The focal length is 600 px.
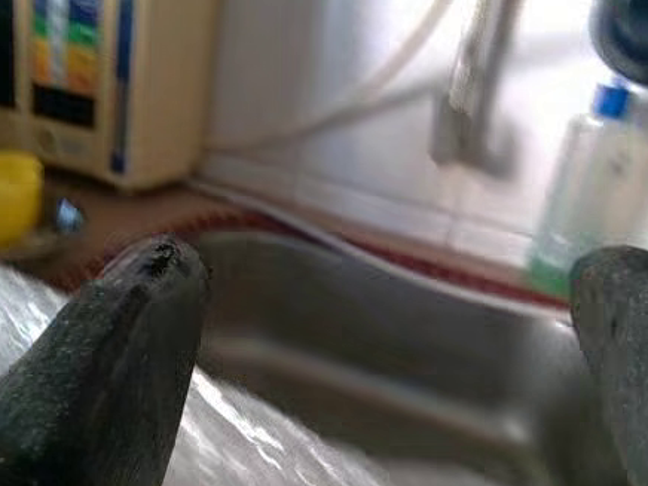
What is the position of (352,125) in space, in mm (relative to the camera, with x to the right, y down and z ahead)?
(33, -132, 662)

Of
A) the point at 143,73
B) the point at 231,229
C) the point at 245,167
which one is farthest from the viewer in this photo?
the point at 245,167

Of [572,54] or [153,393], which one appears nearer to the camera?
[153,393]

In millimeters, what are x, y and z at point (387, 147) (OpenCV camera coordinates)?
(71, -106, 658)

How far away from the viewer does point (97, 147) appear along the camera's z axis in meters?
0.573

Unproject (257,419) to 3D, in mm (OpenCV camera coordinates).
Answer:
(-29, 77, 259)

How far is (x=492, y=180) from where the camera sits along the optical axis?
0.633 meters

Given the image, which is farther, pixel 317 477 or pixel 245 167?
pixel 245 167

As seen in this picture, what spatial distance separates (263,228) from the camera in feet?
2.072

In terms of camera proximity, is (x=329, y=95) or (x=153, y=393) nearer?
(x=153, y=393)

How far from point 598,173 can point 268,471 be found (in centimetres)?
44.0

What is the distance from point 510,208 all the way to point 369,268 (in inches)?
6.80

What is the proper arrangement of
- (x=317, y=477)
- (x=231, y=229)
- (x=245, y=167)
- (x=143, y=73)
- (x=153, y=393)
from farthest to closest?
(x=245, y=167), (x=231, y=229), (x=143, y=73), (x=317, y=477), (x=153, y=393)

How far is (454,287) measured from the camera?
574 mm

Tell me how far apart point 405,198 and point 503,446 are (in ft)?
0.922

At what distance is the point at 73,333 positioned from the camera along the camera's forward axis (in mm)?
68

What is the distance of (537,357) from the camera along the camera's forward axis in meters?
0.558

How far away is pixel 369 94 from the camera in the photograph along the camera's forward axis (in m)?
0.647

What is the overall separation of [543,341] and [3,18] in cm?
59.2

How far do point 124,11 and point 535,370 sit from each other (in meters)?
0.504

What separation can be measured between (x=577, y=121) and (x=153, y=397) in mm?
562

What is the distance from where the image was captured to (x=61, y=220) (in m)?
0.446

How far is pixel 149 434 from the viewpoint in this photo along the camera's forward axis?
0.240 ft
